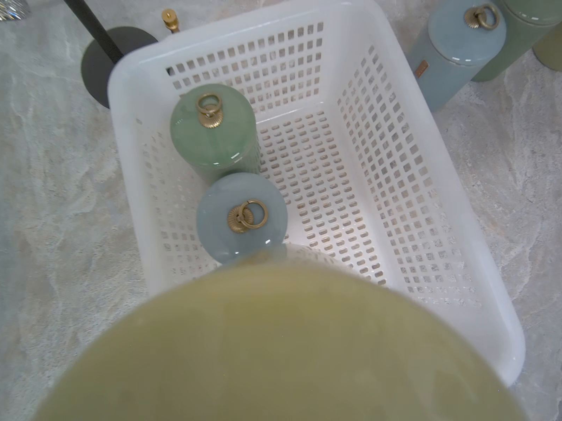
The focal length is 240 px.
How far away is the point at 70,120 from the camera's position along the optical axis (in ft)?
1.06

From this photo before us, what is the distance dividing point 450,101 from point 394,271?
0.765ft

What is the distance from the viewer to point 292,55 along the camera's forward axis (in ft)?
0.87

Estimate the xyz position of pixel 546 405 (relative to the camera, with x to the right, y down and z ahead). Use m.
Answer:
(0.307, 0.210, 0.254)

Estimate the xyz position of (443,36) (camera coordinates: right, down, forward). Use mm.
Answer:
(167, -167, 241)

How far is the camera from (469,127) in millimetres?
313

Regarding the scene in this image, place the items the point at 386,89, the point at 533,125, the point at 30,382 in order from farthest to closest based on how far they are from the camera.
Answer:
the point at 533,125, the point at 30,382, the point at 386,89

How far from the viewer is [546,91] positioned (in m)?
0.32

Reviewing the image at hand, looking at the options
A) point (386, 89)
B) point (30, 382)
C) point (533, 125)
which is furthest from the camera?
point (533, 125)

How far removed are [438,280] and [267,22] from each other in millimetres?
291

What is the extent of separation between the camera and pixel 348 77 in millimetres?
284

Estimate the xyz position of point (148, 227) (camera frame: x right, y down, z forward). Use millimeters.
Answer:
(-105, 13, 192)

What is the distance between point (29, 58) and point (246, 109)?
13.63 inches

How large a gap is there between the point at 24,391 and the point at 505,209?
0.60 metres

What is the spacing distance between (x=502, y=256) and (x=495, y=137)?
0.491 ft

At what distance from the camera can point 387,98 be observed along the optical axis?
23.3 centimetres

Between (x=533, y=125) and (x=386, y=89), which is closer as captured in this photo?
(x=386, y=89)

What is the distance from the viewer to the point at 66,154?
315 millimetres

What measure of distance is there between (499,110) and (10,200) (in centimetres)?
64.7

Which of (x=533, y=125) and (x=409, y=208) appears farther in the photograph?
(x=533, y=125)

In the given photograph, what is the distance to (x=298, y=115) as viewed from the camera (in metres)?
0.32

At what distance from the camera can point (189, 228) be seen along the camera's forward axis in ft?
0.77

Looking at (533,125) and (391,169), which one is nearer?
(391,169)
